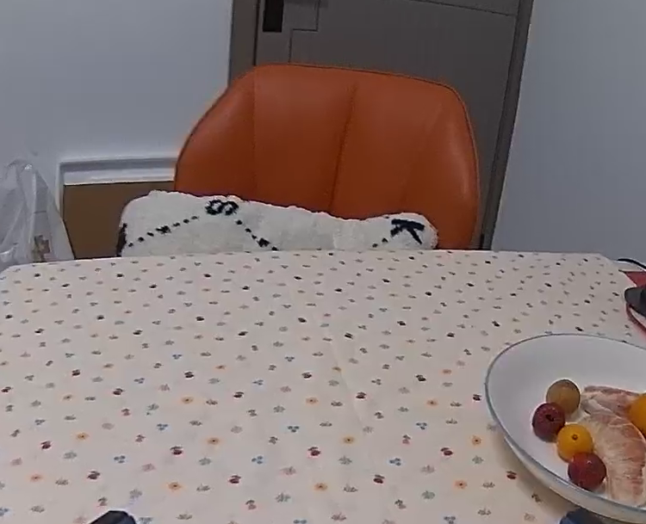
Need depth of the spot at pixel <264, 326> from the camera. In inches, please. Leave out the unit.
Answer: 21.4
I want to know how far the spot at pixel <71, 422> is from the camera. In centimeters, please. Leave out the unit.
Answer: 40.5
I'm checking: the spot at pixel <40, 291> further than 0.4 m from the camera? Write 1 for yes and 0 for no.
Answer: 1
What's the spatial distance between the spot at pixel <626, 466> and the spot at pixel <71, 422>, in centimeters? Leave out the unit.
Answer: 37.4
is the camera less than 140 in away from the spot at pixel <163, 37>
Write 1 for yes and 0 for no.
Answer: 1
